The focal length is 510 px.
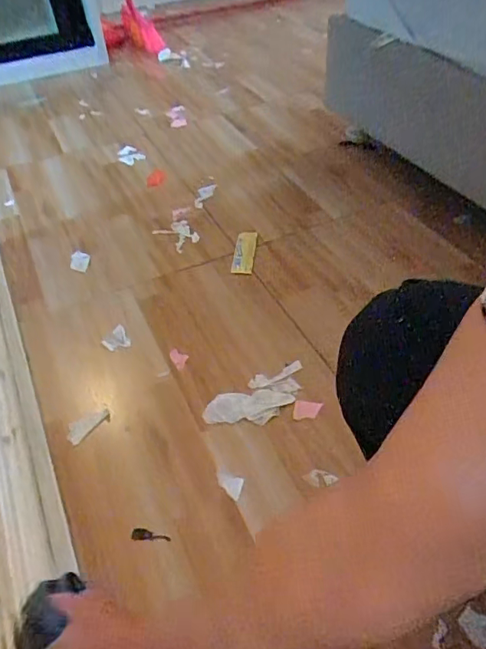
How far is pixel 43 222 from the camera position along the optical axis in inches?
48.27

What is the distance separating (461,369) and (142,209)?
107.6 centimetres

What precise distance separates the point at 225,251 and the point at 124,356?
342 millimetres

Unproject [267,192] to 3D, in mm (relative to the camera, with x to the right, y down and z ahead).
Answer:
(62, -340, 1319)

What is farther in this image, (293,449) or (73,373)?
(73,373)

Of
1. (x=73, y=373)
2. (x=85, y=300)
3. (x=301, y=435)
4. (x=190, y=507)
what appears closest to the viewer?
(x=190, y=507)

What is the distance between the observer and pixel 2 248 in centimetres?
119.0

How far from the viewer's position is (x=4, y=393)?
30.51 inches

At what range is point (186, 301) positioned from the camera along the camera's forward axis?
3.154 ft

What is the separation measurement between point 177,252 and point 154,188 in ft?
1.31

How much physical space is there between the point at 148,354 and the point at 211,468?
250mm

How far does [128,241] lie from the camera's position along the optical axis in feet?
3.73

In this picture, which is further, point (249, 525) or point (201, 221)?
point (201, 221)

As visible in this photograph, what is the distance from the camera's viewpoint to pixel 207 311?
37.74 inches

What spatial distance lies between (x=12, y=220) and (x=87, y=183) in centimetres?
23.0

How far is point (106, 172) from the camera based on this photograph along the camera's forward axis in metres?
1.52

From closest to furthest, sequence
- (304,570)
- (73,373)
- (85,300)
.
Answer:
(304,570) → (73,373) → (85,300)

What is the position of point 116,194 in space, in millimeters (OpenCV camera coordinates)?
(-314, -322, 1268)

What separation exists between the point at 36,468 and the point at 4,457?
0.160 feet

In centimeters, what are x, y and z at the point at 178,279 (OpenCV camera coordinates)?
(-12.5, -8.8, 100.2)

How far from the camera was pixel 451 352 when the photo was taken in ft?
0.93

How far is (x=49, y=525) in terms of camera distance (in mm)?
640

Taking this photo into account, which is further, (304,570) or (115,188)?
(115,188)
